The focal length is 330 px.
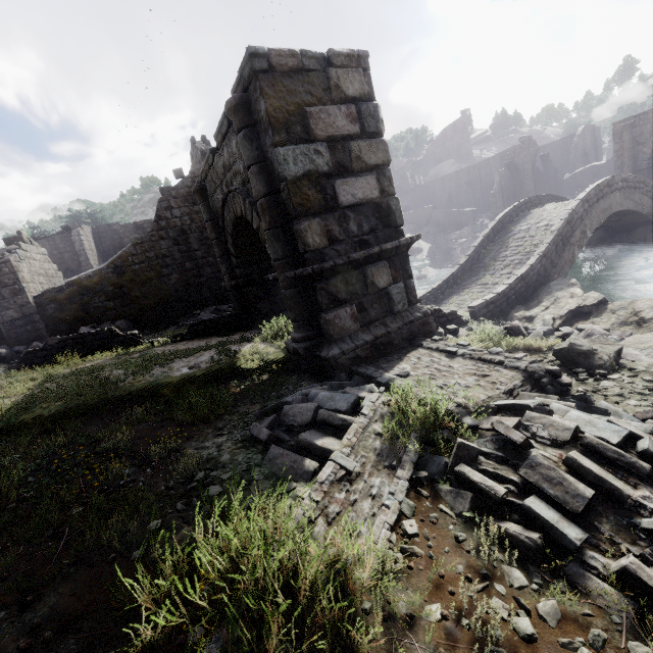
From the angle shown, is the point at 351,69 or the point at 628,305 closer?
the point at 351,69

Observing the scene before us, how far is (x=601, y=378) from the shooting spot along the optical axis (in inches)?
218

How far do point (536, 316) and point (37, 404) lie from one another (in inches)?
547

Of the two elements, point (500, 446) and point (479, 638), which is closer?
point (479, 638)

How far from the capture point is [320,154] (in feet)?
20.3

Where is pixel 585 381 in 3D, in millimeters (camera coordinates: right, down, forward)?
(4394, 927, 5547)

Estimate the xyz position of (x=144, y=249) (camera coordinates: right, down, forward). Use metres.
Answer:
(-8.37, -3.54, 15.01)

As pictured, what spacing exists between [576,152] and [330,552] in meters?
53.7

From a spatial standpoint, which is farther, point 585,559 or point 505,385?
point 505,385

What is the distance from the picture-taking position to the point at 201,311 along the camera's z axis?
14.8m

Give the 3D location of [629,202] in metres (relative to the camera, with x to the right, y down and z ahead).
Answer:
(14.71, -6.03, 15.88)

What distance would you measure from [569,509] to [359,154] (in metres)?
6.47

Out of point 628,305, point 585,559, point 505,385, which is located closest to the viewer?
point 585,559

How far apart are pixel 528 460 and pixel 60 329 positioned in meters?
17.4

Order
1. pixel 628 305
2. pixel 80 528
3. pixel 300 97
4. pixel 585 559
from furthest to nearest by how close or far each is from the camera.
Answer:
pixel 628 305 → pixel 300 97 → pixel 80 528 → pixel 585 559

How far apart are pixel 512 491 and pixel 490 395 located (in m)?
1.72

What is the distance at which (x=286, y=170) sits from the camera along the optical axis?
19.3 ft

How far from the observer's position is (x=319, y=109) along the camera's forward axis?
611cm

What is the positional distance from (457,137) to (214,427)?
92696 mm

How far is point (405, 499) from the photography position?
344cm

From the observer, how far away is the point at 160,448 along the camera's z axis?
16.1 feet

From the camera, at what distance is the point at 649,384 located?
5180mm

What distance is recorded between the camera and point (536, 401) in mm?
4152
